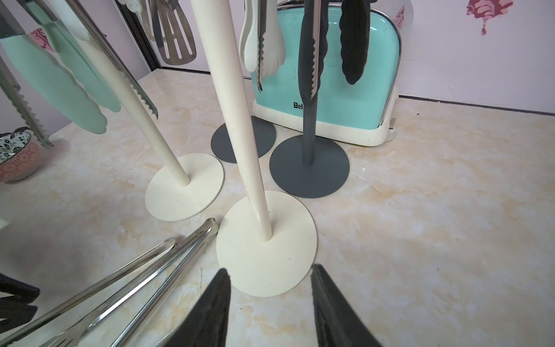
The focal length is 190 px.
### Quick check: how far is the spot at pixel (x=134, y=177) from the toaster at (x=360, y=90)?
about 16.9in

### closer to camera: the toaster at (x=360, y=90) or the spot at pixel (x=134, y=177)?
the toaster at (x=360, y=90)

### Is the spot at pixel (x=60, y=212) less than 29in out from the lens? Yes or no?
yes

